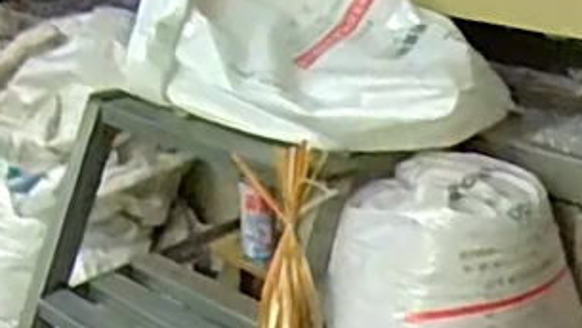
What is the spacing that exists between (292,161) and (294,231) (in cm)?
9.2

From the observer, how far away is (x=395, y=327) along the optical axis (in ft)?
4.358

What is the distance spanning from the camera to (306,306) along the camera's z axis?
135.1 centimetres

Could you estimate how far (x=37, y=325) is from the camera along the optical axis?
1651mm

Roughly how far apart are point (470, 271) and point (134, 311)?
669mm

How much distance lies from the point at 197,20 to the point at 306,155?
0.295 metres

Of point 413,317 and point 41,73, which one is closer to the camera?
point 413,317

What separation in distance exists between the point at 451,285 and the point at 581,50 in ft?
1.747

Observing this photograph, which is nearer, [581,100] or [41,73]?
[581,100]

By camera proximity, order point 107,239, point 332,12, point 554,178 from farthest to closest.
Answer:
1. point 107,239
2. point 332,12
3. point 554,178

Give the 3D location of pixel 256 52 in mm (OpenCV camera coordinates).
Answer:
(-49, -160, 1556)

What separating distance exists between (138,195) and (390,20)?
556mm

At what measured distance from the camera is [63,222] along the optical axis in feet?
5.276

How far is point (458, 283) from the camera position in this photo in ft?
4.277

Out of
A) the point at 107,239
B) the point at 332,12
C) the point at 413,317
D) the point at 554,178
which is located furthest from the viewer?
the point at 107,239

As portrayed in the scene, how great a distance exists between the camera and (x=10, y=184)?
1743mm

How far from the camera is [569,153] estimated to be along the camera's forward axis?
146.0 cm

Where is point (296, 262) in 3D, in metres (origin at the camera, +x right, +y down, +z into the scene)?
(0.007, 0.123, 1.352)

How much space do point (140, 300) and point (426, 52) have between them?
0.619 metres

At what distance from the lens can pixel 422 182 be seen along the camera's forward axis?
4.532ft

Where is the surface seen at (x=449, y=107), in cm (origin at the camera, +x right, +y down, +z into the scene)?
(19.2, -6.8, 130.2)

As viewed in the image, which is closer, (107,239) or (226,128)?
(226,128)

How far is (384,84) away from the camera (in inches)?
55.63
